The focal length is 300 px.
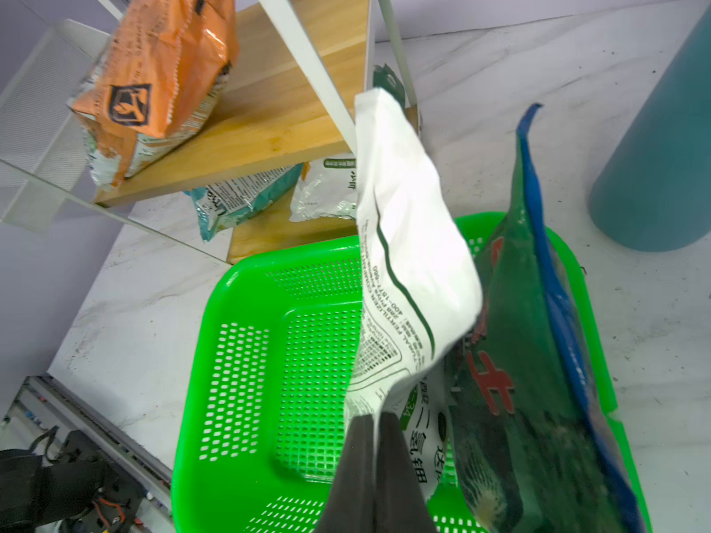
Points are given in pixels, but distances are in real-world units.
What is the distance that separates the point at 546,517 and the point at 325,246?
25.4cm

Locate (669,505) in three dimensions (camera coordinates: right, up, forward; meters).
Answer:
(0.249, -0.177, 0.227)

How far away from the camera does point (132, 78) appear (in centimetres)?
18.7

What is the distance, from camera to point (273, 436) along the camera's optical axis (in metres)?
0.376

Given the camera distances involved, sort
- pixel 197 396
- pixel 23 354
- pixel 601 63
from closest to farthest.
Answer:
pixel 197 396, pixel 601 63, pixel 23 354

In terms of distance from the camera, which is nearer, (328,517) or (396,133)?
(328,517)

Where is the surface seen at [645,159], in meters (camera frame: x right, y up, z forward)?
(0.221, 0.076, 0.214)

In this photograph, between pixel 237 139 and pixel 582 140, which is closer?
pixel 237 139

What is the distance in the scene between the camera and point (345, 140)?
195 mm

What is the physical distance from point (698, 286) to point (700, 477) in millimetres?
149

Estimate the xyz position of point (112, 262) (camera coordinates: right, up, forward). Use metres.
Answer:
(-0.502, 0.009, 0.648)

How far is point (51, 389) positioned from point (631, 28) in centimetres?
106.4

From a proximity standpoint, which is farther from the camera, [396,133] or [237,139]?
[237,139]

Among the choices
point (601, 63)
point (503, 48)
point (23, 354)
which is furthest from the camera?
point (23, 354)

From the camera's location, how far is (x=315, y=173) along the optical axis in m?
0.396

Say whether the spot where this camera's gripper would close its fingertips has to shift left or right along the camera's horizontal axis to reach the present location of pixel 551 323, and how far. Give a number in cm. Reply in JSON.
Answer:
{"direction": "right", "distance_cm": 5.4}

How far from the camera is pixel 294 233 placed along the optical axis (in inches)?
16.70

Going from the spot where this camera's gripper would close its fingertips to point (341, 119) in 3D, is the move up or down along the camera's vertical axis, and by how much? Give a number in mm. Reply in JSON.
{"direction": "up", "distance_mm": 132}

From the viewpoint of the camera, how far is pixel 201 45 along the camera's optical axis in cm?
19.2

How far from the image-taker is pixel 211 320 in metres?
0.351

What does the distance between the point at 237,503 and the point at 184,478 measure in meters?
0.057

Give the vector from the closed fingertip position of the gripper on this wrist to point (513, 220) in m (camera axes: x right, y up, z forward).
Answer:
(0.053, 0.064, 0.011)

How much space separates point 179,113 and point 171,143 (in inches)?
3.76

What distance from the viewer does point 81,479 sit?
438 mm

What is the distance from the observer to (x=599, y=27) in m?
0.374

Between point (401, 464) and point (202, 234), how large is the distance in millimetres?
408

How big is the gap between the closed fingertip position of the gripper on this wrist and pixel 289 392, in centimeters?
32.0
